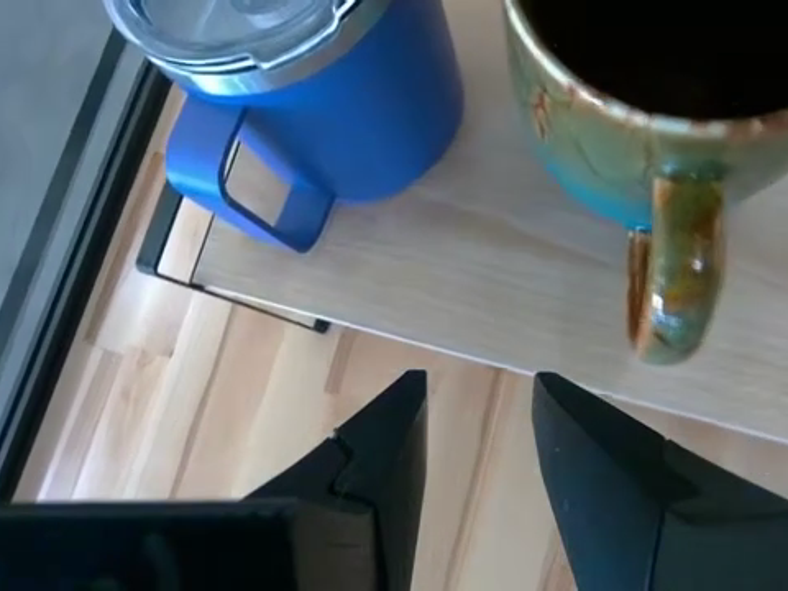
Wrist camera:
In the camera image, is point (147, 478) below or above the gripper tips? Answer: below
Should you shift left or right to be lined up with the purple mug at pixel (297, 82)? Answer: left
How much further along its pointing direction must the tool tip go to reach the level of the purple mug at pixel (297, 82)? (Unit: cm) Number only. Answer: 7.6
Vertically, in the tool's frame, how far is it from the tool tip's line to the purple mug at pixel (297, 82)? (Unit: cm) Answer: 6.3 up
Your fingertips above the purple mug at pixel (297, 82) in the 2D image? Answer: no
